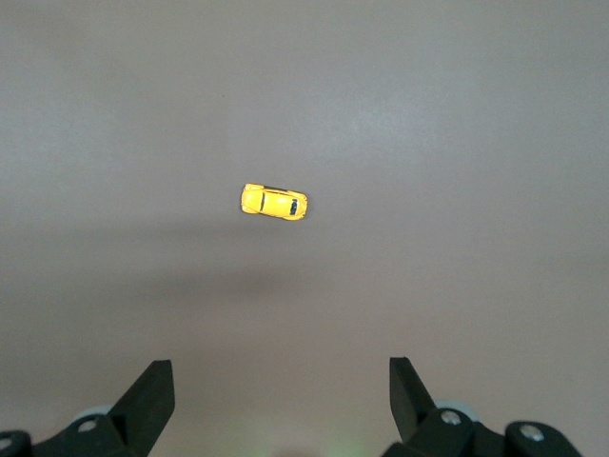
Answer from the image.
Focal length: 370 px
car (x, y) - (274, 202)
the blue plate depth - not in frame
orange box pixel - orange box not found
